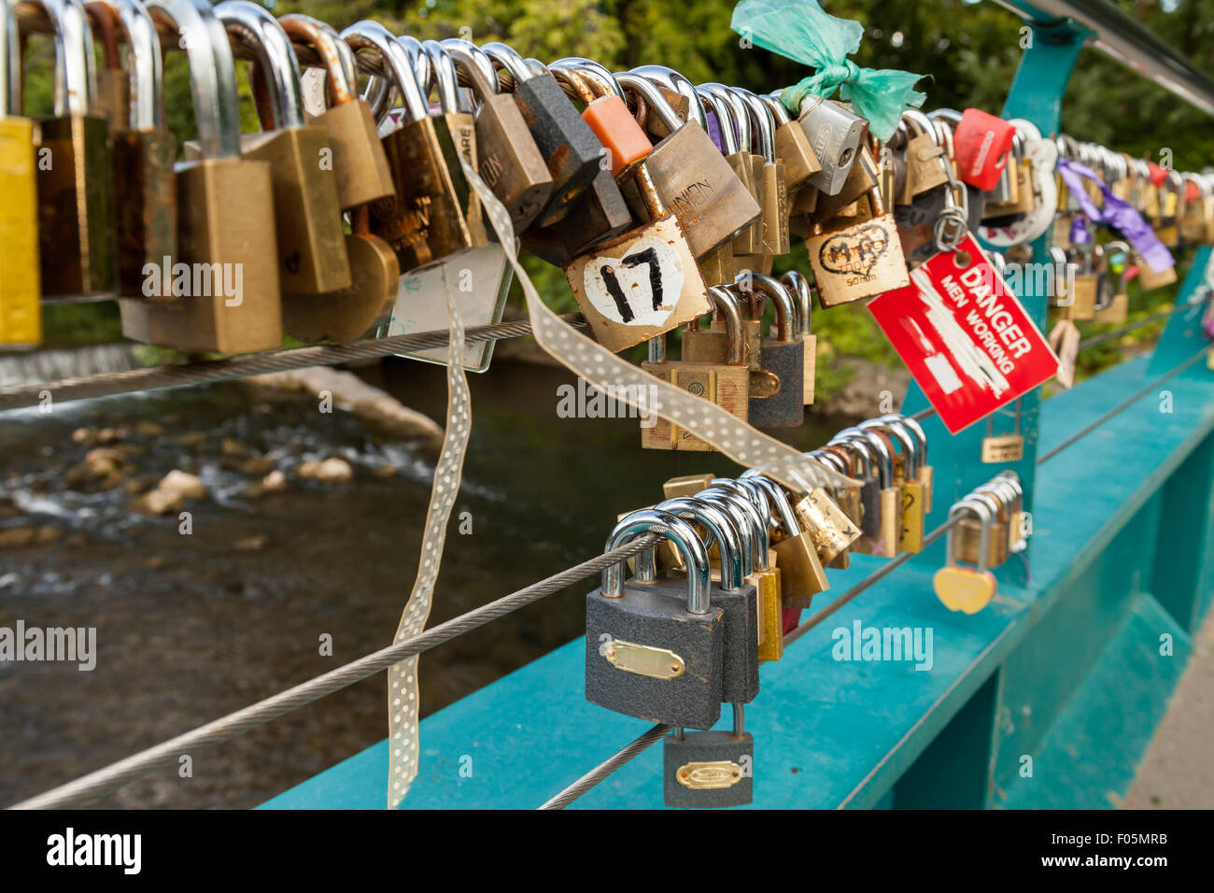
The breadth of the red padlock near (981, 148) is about 4.4cm.
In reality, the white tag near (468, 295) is 5.7cm wide.
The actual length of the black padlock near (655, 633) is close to 9.4cm.
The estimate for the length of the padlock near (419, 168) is 8.8cm.
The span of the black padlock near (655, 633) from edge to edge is 6.0cm.
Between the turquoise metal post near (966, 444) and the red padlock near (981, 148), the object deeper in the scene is the turquoise metal post.
